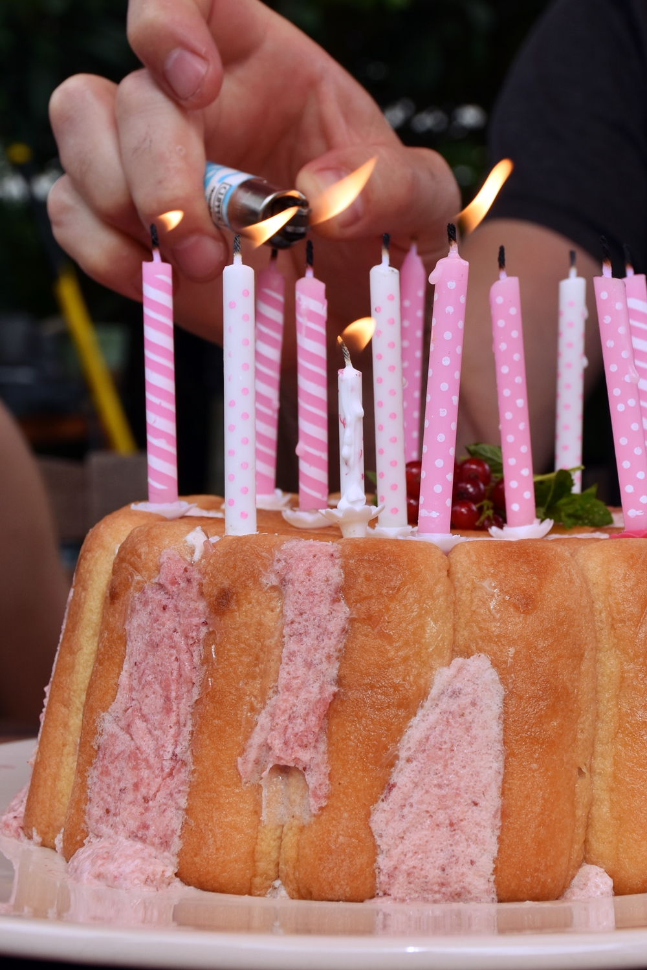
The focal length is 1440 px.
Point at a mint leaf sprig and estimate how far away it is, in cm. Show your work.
Position in the image: (553, 492)
Edge pixels: (468, 445), (611, 523)
Span in pixels = √((611 − 468)² + (523 − 445)²) = 163 px
Real span ≈ 4.2 cm
Depth = focal length × real span ÷ span in pixels = 1440 × 4.2 ÷ 163 = 37.1 cm
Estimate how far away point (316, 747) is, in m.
0.298
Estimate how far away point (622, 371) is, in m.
0.334
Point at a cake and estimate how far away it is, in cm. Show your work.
Position in the image: (349, 713)
Edge pixels: (48, 708), (640, 723)
Span in pixels = √((640 − 48)² + (723 − 708)²) = 592 px
Real span ≈ 12.4 cm
Depth = focal length × real span ÷ span in pixels = 1440 × 12.4 ÷ 592 = 30.2 cm
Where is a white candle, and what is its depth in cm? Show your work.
Position in the image: (240, 396)
Edge pixels: (237, 236), (240, 533)
Span in pixels = √((240 − 237)² + (533 − 236)²) = 297 px
Real span ≈ 6.7 cm
Depth = focal length × real span ÷ span in pixels = 1440 × 6.7 ÷ 297 = 32.5 cm
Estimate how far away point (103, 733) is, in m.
0.319
